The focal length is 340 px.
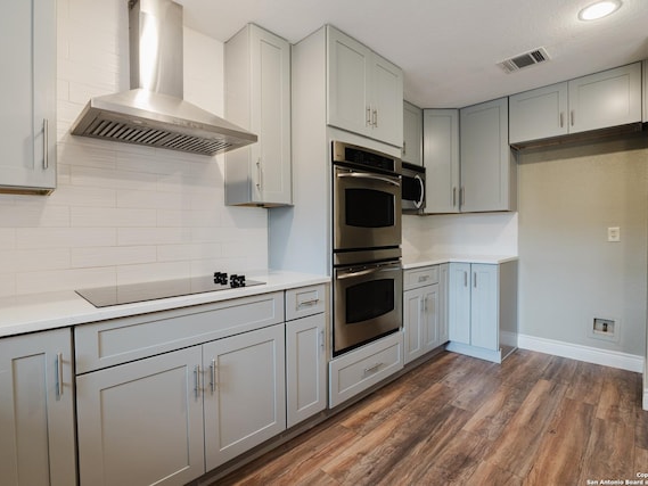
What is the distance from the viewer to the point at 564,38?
225 cm

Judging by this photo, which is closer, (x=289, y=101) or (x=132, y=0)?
(x=132, y=0)

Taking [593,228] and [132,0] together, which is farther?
[593,228]

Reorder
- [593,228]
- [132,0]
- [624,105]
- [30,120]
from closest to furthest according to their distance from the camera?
1. [30,120]
2. [132,0]
3. [624,105]
4. [593,228]

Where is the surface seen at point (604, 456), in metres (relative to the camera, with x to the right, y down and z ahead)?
(1.47, 1.13, 1.80)

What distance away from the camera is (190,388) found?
4.83 feet

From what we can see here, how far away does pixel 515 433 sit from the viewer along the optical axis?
2015 mm

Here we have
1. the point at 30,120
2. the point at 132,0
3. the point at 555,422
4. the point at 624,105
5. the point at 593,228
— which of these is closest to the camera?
the point at 30,120

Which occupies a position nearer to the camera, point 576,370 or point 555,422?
point 555,422

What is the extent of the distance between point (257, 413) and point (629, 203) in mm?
3401

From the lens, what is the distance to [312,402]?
201cm

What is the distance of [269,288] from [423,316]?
1734 millimetres

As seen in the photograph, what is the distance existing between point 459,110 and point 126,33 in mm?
3021

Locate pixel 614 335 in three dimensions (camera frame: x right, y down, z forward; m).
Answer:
(2.54, 0.81, 3.00)

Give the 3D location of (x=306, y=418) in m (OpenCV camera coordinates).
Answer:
(-0.10, 1.03, 1.98)

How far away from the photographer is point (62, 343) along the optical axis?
3.77 feet

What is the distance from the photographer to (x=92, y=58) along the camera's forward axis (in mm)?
1733

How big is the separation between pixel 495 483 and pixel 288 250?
5.54ft

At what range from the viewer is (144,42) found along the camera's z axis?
171 centimetres

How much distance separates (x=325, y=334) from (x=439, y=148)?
244 centimetres

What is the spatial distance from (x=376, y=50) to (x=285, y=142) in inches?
38.0

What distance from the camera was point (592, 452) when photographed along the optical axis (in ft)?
6.03

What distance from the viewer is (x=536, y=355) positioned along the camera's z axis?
3286 millimetres
